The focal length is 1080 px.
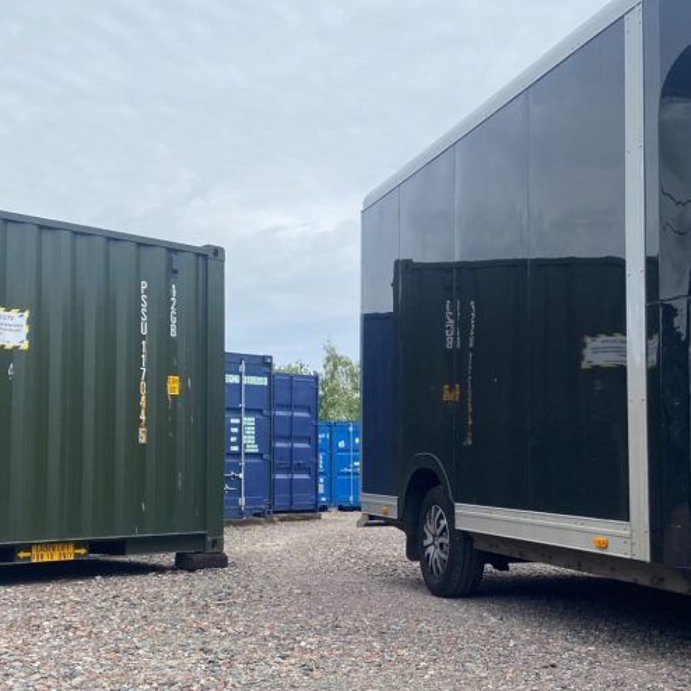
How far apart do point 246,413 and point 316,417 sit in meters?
1.62

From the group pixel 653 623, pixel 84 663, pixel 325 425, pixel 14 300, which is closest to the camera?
pixel 84 663

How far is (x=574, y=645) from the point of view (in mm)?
5913

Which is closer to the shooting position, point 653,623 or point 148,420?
point 653,623

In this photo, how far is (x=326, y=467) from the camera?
20.3 meters

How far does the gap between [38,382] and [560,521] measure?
5.16 meters

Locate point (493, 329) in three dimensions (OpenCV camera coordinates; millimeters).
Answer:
(972, -105, 7072)

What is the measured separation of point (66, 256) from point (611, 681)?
644cm

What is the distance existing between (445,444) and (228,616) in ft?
6.46

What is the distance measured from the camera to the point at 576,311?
606 centimetres

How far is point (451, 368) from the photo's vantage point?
7.66 m

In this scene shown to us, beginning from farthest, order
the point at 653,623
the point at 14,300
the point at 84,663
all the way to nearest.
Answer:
the point at 14,300, the point at 653,623, the point at 84,663

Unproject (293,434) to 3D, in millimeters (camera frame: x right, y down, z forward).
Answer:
(-851, 1450, 17559)

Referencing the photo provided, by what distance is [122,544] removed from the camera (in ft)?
32.3

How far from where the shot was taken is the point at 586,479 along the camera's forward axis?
5863 mm

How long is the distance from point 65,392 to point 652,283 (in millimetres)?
5883

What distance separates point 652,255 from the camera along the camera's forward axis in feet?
17.5

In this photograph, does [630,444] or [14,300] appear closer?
[630,444]

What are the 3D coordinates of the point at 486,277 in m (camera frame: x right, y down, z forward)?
(0.94, -0.45, 7.20)

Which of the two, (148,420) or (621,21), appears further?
(148,420)

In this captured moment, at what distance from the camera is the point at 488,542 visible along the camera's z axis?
721 cm

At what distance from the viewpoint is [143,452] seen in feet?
32.8

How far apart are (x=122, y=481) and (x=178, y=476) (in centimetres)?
58
